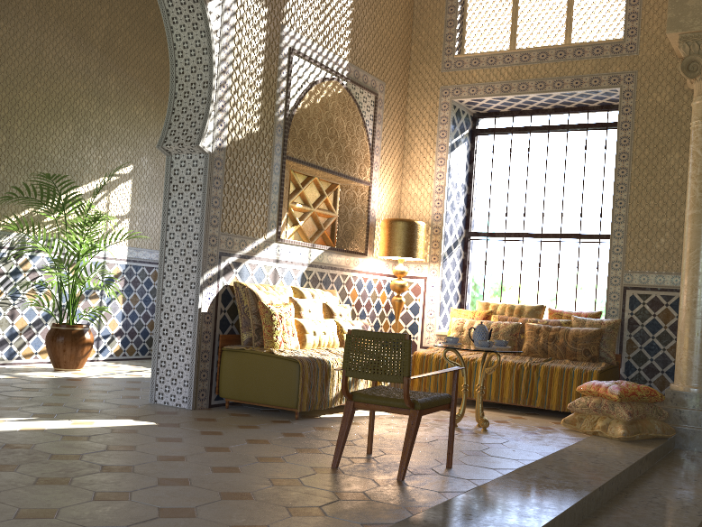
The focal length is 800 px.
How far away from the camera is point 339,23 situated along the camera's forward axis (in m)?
12.1

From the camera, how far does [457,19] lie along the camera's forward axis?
540 inches

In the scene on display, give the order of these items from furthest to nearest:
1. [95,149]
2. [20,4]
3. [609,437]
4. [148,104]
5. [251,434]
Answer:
[148,104] > [95,149] > [20,4] > [609,437] > [251,434]

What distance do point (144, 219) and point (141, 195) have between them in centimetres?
48

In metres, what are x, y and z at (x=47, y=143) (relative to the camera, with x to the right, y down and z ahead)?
(-5.16, -2.04, 13.84)

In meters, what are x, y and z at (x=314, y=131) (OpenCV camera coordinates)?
(-0.53, -1.90, 11.65)

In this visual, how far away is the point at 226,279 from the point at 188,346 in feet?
3.24

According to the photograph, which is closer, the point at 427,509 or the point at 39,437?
the point at 427,509

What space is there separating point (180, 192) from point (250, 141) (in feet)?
3.87

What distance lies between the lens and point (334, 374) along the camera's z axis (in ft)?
32.2

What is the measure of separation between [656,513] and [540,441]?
2.31 metres

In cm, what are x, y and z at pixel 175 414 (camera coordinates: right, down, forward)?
(-203, 174, 921)

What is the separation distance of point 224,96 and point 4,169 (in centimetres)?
516

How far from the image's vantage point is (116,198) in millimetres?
15168

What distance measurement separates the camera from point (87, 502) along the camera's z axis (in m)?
5.29

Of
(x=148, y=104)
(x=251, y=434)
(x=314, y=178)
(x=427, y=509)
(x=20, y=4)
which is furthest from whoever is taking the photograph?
(x=148, y=104)

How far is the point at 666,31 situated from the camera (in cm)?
1085

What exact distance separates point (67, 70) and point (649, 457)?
11293mm

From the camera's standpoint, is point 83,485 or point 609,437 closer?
point 83,485

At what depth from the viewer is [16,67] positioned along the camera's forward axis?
13.3 m

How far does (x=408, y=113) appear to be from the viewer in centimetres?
1408

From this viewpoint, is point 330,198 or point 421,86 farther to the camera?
point 421,86

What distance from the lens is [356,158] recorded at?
12681 millimetres
